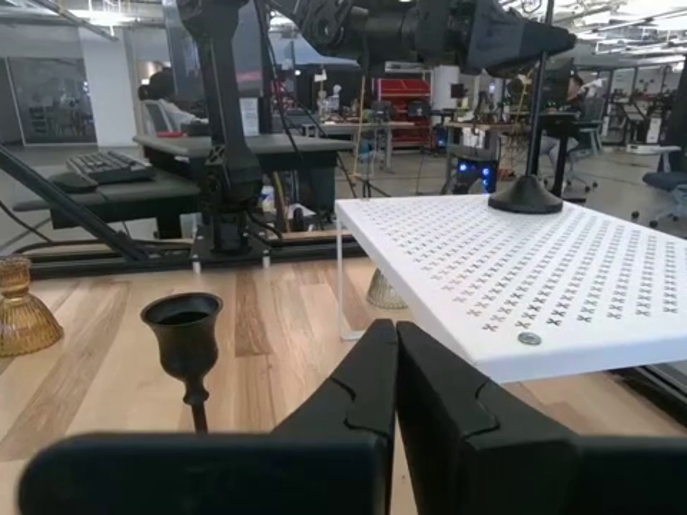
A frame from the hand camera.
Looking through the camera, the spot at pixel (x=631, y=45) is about 407.7 centimeters away.
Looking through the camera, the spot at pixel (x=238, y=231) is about 72.8 centimeters away.
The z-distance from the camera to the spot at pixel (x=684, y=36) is 404.9 centimeters.
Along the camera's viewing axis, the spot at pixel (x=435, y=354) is 8.5 centimeters out.
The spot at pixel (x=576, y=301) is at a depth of 23.2 centimeters.
